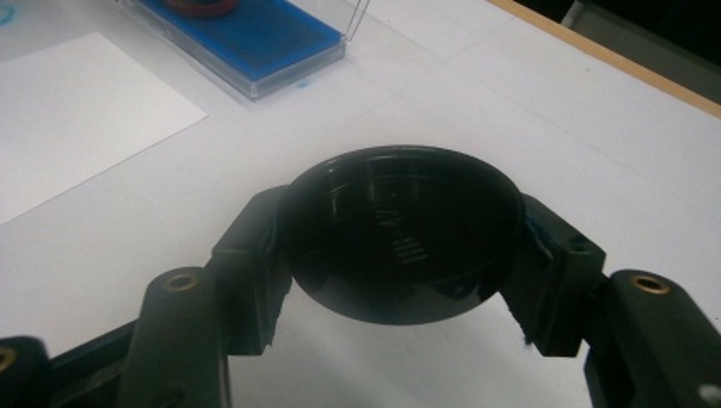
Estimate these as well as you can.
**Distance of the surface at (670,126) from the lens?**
12.0 inches

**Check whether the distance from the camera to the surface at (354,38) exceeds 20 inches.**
no

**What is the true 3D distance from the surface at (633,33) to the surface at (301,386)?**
68.7 inches

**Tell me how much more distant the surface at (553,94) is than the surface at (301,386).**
6.5 inches

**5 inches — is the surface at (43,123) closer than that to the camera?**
no

